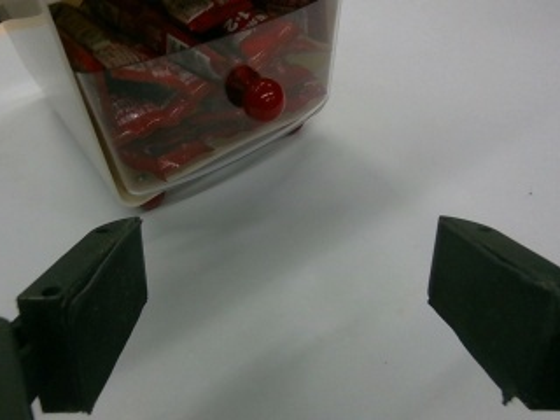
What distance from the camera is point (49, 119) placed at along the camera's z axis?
23.4cm

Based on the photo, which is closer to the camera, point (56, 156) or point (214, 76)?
point (214, 76)

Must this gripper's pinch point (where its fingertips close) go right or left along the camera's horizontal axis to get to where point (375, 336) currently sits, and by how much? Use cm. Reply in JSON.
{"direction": "right", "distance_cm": 3.3}

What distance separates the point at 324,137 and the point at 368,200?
0.05m

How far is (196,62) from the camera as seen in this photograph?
147 mm

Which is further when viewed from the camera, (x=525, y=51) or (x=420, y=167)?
(x=525, y=51)

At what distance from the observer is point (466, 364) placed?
141 millimetres

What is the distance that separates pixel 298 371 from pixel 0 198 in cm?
17.3

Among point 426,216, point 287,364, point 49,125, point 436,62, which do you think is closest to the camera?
point 287,364

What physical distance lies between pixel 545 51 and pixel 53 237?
360 millimetres

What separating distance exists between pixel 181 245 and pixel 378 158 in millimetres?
118

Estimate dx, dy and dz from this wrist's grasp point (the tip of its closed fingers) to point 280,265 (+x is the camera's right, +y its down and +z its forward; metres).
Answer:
(-0.003, 0.017, 0.053)

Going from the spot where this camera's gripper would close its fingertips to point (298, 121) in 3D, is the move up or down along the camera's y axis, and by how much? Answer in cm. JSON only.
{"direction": "up", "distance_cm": 5.5}

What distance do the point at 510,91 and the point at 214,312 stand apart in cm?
24.3

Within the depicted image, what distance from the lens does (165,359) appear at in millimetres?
138

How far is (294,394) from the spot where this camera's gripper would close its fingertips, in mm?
60

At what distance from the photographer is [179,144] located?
16.0 cm

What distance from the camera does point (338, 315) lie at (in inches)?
5.98

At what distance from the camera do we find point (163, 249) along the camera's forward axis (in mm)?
170

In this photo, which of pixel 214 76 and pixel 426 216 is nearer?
pixel 214 76

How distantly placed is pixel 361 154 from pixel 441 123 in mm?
61

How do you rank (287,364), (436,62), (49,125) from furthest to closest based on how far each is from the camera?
(436,62) > (49,125) > (287,364)

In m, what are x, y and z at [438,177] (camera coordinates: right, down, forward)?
(0.083, -0.017, 0.205)

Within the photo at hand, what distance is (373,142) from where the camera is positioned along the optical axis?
0.22 meters

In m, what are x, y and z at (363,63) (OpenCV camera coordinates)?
(0.061, -0.108, 0.284)

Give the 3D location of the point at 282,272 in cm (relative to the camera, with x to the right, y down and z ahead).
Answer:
(0.1, 2.7, 16.4)

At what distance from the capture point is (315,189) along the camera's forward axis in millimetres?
198
